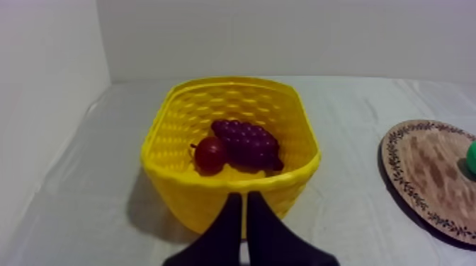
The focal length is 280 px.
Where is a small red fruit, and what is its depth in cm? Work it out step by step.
Position in the image: (211, 153)
Edge pixels: (201, 141), (218, 172)
Size in the image = √((218 - 201)² + (172 - 141)²) = 35 px
Actual size ≈ 5.1 cm
Depth = focal length · actual size / size in the image = 280 · 5.1 / 35 = 40.8 cm
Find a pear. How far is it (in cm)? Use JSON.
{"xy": [472, 159], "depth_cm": 34.9}
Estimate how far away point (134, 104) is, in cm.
60.8
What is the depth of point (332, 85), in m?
0.64
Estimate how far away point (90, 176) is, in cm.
41.1
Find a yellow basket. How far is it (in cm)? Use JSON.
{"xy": [178, 141], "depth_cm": 39.3}
